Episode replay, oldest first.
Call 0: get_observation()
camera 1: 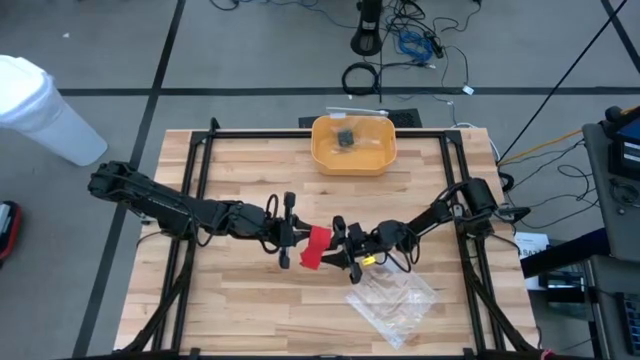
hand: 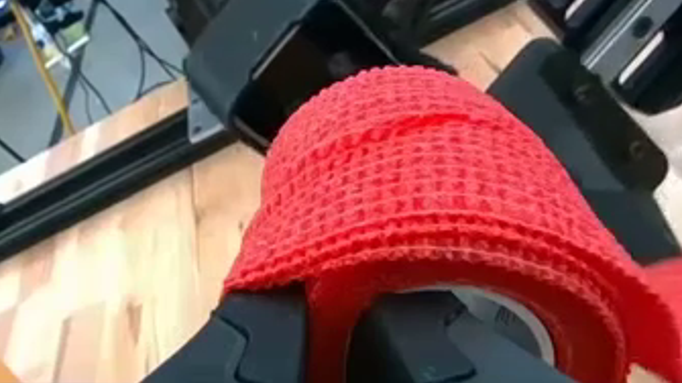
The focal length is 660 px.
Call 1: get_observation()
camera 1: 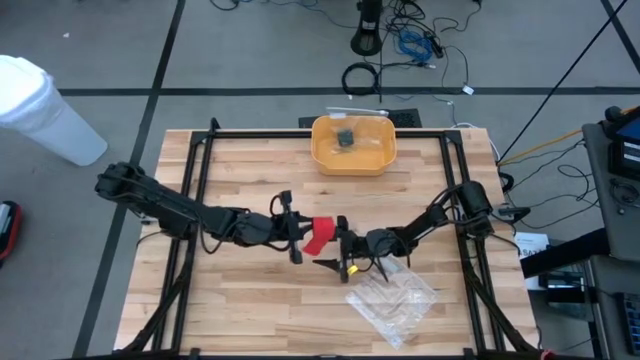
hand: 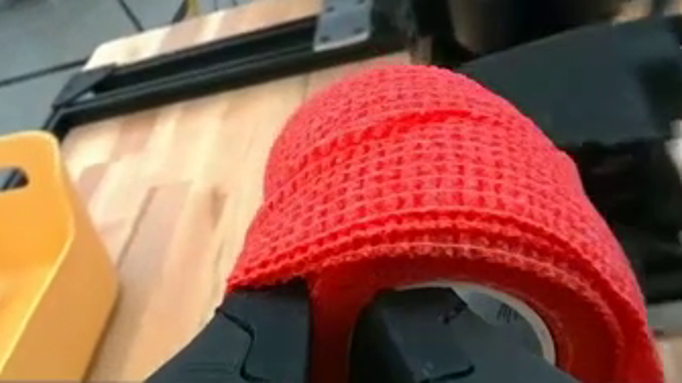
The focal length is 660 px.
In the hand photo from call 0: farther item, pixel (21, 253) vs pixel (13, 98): pixel (13, 98)
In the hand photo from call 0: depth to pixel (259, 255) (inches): 3.3
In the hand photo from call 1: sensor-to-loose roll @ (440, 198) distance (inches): 3.3
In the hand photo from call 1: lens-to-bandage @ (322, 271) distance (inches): 3.2
